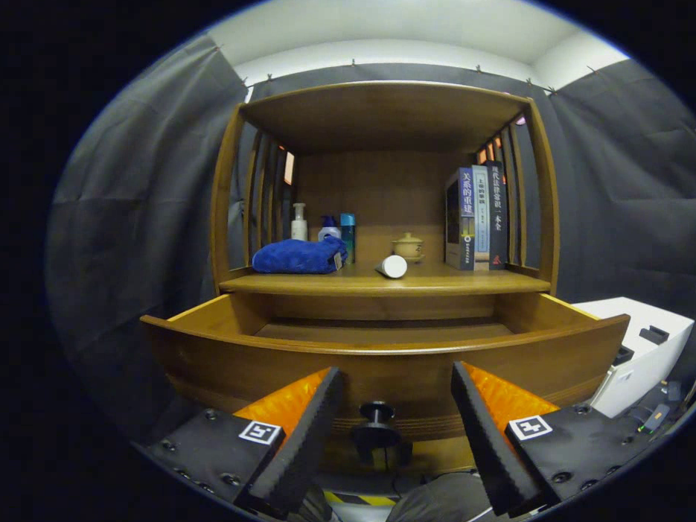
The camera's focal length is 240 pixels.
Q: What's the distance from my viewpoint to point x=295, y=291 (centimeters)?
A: I'd say 35.0 centimeters.
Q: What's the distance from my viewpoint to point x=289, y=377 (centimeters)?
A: I'd say 15.8 centimeters.
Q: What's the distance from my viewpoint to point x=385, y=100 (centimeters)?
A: I'd say 37.9 centimeters.
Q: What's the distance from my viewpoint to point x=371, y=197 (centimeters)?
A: I'd say 61.7 centimeters.
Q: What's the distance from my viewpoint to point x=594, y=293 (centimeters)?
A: I'd say 67.1 centimeters.
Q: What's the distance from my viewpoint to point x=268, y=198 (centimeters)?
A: I'd say 58.1 centimeters.
